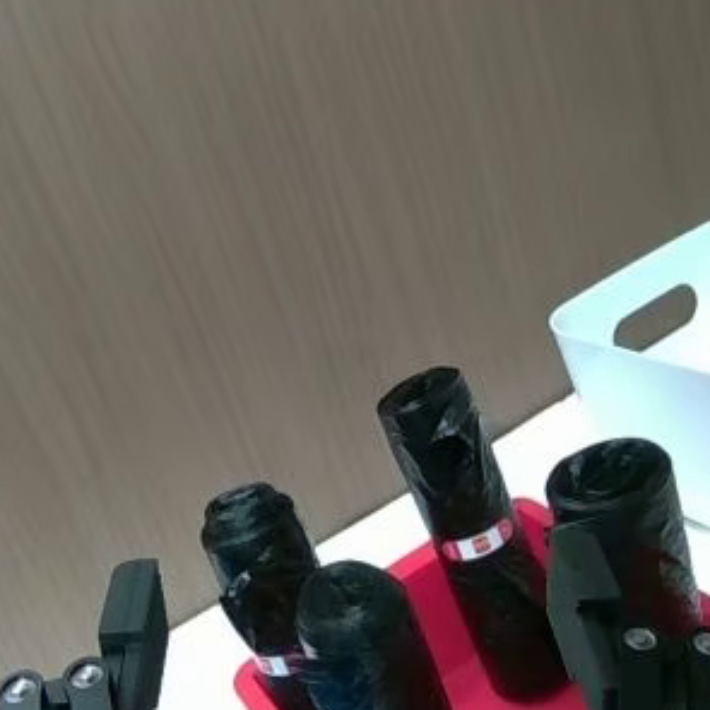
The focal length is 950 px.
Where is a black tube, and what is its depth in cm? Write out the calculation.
Location: (374, 682)
Endpoints: (314, 699), (429, 656)
Size in pixels = √((429 - 314)² + (699 - 656)²) = 123 px
Physical size ≈ 4.0 cm
Distance = focal length × physical size / size in pixels = 950 × 4.0 / 123 = 30.9 cm
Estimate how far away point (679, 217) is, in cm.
72.8
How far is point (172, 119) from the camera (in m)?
0.55
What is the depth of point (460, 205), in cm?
64.4
